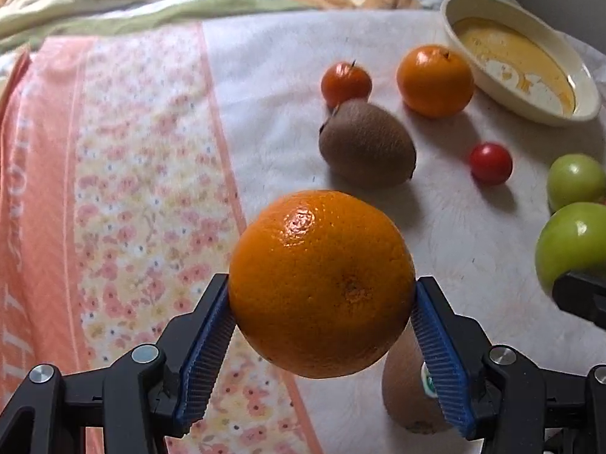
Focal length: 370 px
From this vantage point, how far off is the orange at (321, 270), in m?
0.092 meters.
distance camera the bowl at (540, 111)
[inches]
10.8 inches.
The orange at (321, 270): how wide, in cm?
5.3 centimeters.
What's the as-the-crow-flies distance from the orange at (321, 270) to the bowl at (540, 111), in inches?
10.7 inches.
